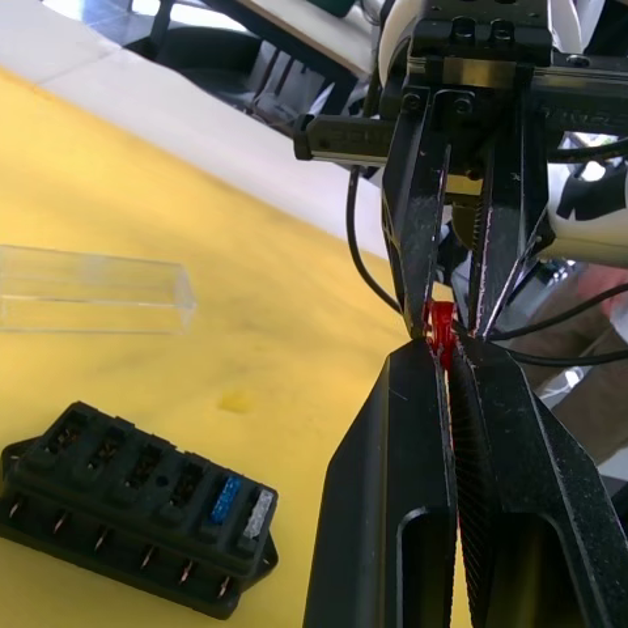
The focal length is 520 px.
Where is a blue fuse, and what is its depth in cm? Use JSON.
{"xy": [228, 493], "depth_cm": 19.3}
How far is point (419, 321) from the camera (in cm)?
11.9
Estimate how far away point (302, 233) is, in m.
0.453
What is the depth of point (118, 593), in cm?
17.5
